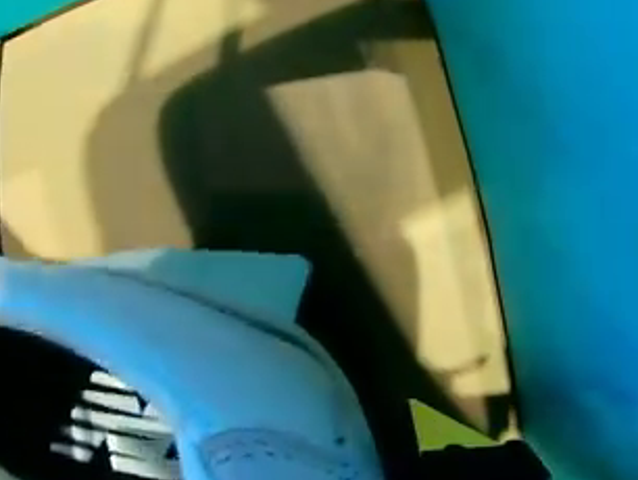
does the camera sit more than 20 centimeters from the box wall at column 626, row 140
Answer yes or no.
No
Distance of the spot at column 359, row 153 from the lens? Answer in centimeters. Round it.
That's 16 centimeters.
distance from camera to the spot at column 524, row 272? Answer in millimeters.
The camera is 130 millimeters from the spot at column 524, row 272.
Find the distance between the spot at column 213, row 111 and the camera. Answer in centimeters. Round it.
17 centimeters.
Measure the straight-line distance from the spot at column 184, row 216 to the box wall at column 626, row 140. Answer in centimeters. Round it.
approx 15 centimeters
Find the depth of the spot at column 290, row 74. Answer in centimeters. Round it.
Depth: 17 centimeters.
